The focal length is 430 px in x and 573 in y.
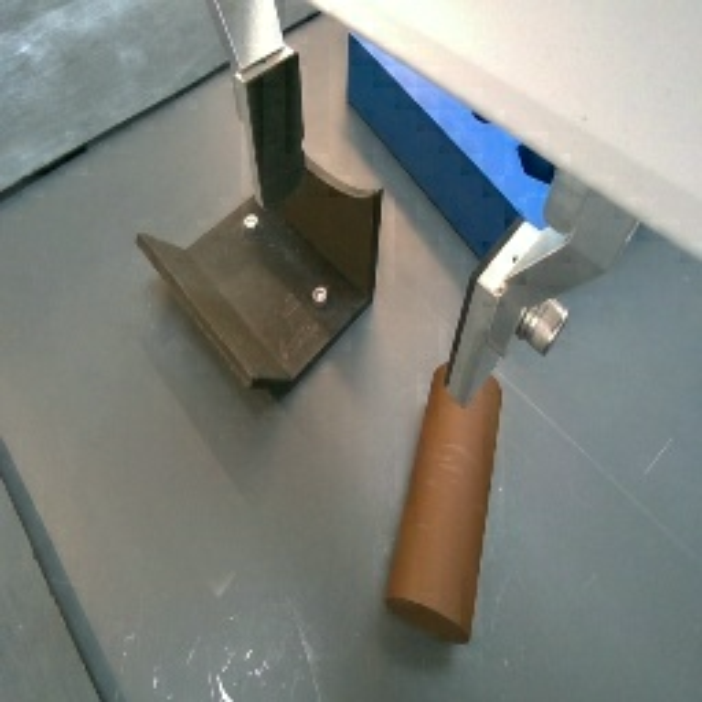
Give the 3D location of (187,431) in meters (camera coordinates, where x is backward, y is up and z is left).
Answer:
(-0.258, -0.037, 0.094)

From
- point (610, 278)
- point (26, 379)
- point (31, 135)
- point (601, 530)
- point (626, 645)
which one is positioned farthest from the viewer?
point (31, 135)

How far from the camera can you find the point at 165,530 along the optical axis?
0.764ft

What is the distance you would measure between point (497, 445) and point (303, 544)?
0.123 meters

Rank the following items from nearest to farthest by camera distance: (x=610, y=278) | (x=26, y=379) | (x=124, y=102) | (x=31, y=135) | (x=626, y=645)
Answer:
(x=626, y=645) → (x=26, y=379) → (x=610, y=278) → (x=31, y=135) → (x=124, y=102)

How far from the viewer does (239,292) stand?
29.7 centimetres

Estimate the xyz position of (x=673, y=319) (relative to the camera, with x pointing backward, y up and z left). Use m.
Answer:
(-0.300, 0.017, -0.234)

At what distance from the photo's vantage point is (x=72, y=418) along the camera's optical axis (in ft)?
0.858

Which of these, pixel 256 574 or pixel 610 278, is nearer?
pixel 256 574

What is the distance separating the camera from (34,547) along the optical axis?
22.8cm

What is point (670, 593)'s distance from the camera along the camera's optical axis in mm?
222

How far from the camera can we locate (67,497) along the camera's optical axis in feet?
0.787

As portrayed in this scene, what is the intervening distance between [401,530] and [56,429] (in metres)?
0.211

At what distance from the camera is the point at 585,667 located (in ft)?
0.677

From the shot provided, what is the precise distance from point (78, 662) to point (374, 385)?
187mm

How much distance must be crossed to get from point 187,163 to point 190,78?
0.090m

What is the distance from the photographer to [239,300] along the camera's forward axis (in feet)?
0.963

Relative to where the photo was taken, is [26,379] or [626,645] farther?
[26,379]

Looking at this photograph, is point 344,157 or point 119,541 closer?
point 119,541

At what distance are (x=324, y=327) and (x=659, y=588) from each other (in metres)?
0.216

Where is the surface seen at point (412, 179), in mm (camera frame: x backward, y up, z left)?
(-361, 109, -59)

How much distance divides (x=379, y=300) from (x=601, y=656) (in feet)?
0.648

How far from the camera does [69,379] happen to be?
0.273 m
